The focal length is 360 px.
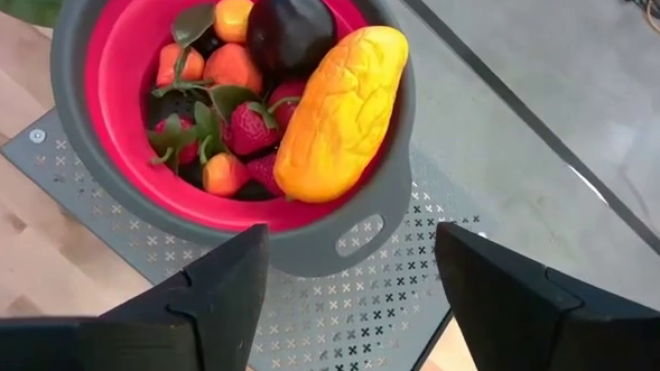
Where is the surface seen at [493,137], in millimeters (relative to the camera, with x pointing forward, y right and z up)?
(1621, 725, 214)

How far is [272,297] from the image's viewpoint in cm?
26.5

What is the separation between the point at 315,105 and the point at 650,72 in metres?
2.605

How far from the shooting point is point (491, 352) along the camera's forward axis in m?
0.080

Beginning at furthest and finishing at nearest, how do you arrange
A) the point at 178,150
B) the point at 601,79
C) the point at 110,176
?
1. the point at 601,79
2. the point at 178,150
3. the point at 110,176

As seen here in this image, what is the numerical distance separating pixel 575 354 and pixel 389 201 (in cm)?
16.3

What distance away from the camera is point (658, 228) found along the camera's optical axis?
180.4cm

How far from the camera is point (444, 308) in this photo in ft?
0.987

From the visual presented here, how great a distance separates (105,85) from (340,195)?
0.485 feet

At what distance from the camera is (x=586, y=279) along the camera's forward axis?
161.7 cm

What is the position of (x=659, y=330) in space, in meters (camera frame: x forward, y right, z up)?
(0.044, 0.040, -0.017)

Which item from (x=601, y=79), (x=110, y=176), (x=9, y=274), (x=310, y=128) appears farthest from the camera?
(x=601, y=79)

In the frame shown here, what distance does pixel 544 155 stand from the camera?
1.687 meters

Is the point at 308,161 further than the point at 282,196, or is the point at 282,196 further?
the point at 282,196

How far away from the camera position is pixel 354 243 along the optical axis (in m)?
0.209

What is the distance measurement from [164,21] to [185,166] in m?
0.096

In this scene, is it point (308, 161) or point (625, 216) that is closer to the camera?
point (308, 161)

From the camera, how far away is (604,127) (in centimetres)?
183.7

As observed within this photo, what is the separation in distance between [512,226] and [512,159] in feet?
0.991

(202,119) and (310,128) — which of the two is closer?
(310,128)

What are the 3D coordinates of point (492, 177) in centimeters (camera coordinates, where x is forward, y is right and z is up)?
(157.8, 69.9, 3.4)

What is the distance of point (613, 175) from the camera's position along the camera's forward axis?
1.792 meters

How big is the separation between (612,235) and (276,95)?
202.5 cm
